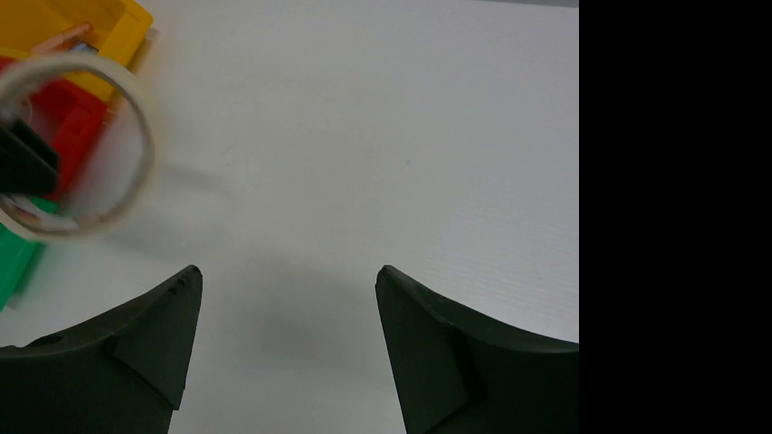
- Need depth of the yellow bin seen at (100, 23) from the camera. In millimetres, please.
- Around 438 millimeters.
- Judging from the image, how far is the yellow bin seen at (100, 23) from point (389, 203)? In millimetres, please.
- That's roughly 417 millimeters.
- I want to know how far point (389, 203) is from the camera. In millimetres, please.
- Looks like 314 millimeters.
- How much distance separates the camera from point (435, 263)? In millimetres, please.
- Depth: 291 millimeters.
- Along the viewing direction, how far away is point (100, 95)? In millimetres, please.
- Somewhere near 385 millimeters.
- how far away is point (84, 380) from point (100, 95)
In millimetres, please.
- ~400 millimeters
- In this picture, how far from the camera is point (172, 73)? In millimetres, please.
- The depth is 421 millimeters.
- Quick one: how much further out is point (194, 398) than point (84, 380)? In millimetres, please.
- Around 242 millimeters, I think.
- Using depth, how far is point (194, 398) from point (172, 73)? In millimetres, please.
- It's about 353 millimeters.
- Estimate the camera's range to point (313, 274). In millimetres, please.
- About 313 millimeters.
